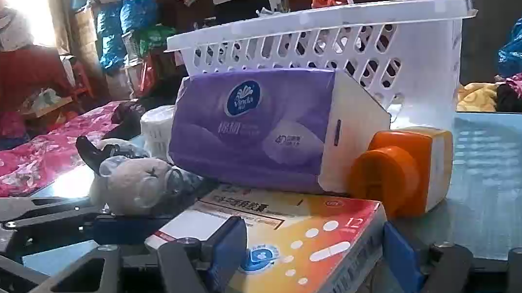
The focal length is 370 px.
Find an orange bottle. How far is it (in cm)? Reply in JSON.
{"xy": [404, 170], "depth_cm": 17.6}
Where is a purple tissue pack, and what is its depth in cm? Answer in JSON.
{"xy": [269, 129], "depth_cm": 18.5}
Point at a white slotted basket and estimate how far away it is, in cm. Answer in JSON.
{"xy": [398, 47], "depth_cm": 23.1}
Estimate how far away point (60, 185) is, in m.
0.36
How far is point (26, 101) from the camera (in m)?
2.25
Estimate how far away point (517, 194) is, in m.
0.22
